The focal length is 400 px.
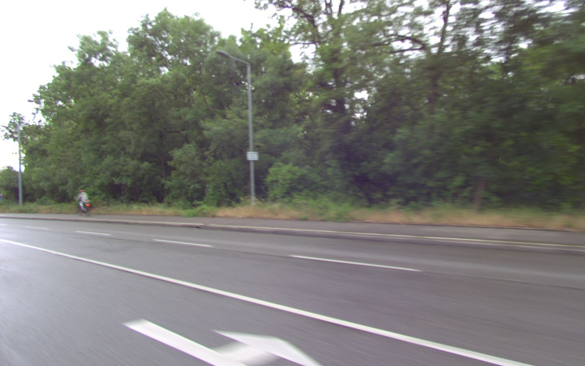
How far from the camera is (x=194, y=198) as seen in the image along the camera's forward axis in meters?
25.7

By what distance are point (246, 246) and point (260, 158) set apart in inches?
476

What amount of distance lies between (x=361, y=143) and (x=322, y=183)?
3.18 m

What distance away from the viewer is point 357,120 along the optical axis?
19297 millimetres

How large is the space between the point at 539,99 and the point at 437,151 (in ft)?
12.8

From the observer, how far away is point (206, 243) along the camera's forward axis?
1209cm

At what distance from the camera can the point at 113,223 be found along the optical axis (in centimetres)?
2282

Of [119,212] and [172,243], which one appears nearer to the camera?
[172,243]

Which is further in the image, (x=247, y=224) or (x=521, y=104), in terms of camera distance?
(x=247, y=224)

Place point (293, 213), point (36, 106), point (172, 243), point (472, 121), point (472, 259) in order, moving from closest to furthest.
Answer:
point (472, 259) → point (172, 243) → point (472, 121) → point (293, 213) → point (36, 106)

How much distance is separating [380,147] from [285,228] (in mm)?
6995

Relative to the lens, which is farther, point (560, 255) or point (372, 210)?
point (372, 210)

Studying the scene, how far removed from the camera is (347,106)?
1890 centimetres

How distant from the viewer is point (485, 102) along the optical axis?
46.1 feet

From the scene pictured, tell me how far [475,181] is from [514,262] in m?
8.21

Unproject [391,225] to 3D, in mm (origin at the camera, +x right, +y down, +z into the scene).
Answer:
(3554, 1463, 14137)

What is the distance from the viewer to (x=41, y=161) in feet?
146

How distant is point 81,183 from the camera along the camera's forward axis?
36415 mm

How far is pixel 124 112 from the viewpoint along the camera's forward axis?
28070mm

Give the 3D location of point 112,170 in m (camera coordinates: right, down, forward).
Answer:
(-13.52, -0.89, 30.63)

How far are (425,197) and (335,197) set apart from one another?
4666 mm

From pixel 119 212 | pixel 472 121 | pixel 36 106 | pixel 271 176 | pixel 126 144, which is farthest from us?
pixel 36 106

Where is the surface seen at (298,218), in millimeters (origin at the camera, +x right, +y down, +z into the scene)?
(292, 1487, 16996)
